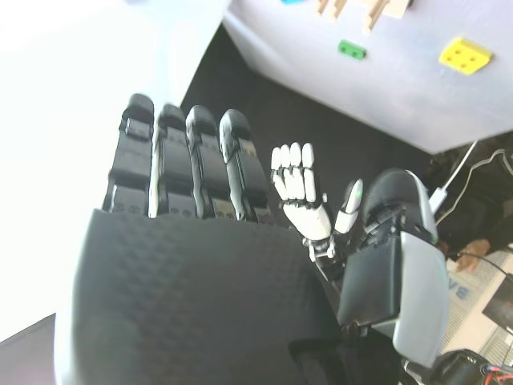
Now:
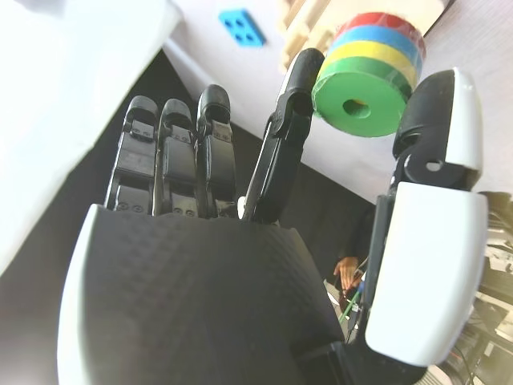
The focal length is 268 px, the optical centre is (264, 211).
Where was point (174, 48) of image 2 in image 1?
[232, 20]
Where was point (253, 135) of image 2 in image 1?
[304, 94]
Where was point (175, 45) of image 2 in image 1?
[232, 17]
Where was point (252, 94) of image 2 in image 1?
[299, 49]
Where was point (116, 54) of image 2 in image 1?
[188, 30]
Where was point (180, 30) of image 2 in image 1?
[236, 2]
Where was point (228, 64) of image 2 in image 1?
[275, 25]
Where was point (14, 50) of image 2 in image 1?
[121, 37]
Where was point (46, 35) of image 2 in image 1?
[140, 23]
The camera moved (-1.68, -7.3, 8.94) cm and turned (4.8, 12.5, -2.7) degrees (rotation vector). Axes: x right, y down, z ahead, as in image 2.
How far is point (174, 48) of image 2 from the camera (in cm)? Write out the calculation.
Match in image 1: (232, 20)
Lens distortion: small
Corrected for the turn = (232, 20) rotated by (-4.8, -12.5, 2.7) degrees = (182, 42)
Disparity in x = 182 - 174 = 8 px, too small to triangulate
Estimated depth ≈ 49.2 cm
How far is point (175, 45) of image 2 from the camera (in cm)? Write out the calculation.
Match in image 1: (232, 17)
Lens distortion: small
Corrected for the turn = (232, 17) rotated by (-4.8, -12.5, 2.7) degrees = (183, 39)
Disparity in x = 183 - 175 = 8 px, too small to triangulate
Estimated depth ≈ 47.7 cm
